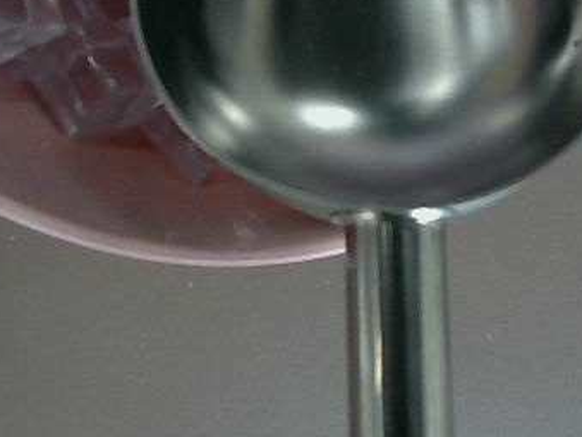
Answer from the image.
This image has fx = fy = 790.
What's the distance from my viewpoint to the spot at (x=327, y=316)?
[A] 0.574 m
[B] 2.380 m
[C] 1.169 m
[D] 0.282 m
D
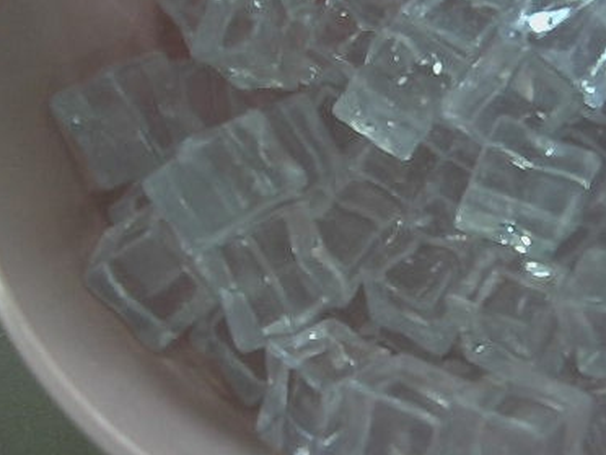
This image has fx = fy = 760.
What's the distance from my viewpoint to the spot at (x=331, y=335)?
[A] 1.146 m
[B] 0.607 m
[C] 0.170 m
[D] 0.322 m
C
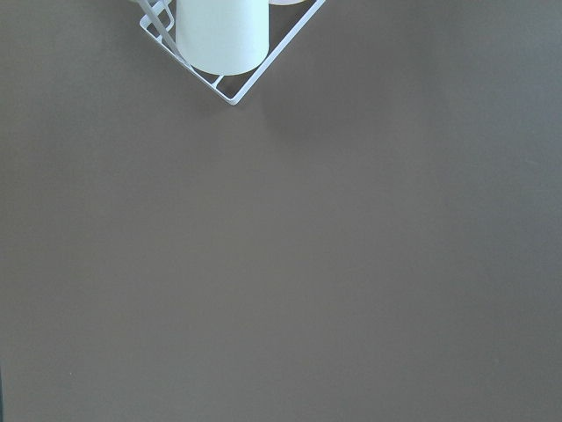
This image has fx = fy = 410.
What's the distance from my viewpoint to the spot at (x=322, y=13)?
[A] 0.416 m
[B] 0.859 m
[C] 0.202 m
A
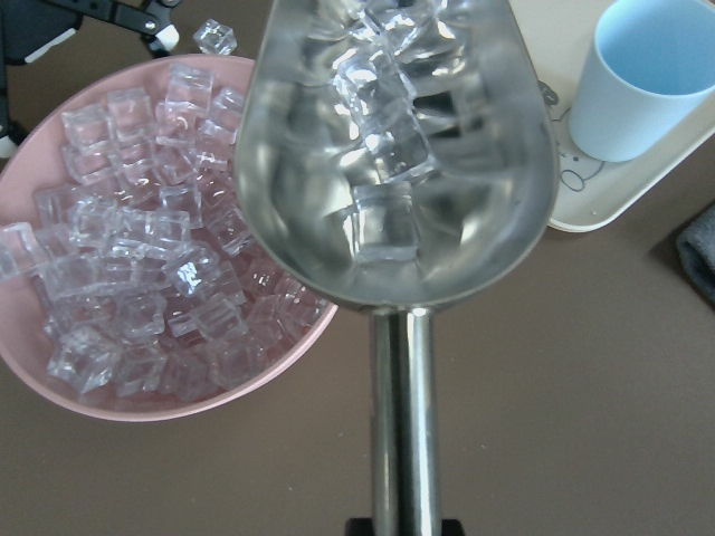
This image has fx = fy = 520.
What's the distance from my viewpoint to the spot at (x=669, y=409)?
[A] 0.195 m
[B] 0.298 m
B
